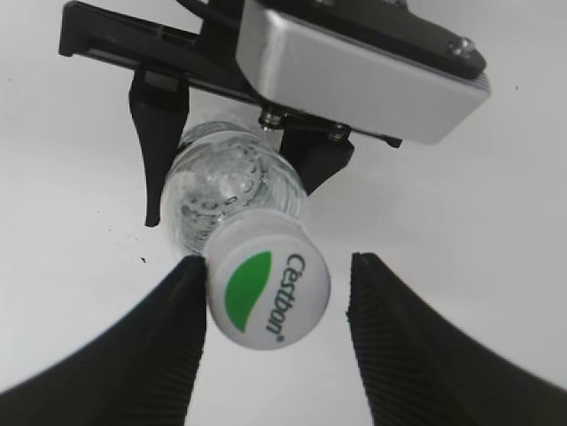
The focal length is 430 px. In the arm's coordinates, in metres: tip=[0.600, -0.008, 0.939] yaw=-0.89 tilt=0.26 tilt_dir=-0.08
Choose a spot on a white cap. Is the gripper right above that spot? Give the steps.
White cap: pixel (268, 282)
Spot straight below the gripper: (281, 288)
Offset right in the image: about -0.007 m
Offset up in the image: about 0.011 m
Image right, in the arm's axes = (cos(yaw), sin(yaw)) = (cos(-0.89), sin(-0.89)) = (0.629, -0.777)
Image up, in the arm's axes = (-sin(yaw), cos(yaw)) = (0.777, 0.629)
Move = offset right * image right + offset up * image up = -0.007 * (0.629, -0.777) + 0.011 * (0.777, 0.629) = (0.004, 0.012) m
Goal = tip + move = (0.600, -0.008) + (0.004, 0.012) = (0.604, 0.004) m
Distance to move = sqrt(0.004^2 + 0.012^2) = 0.013 m
Lined up (within 0.02 m)? 0.013 < 0.02, so yes
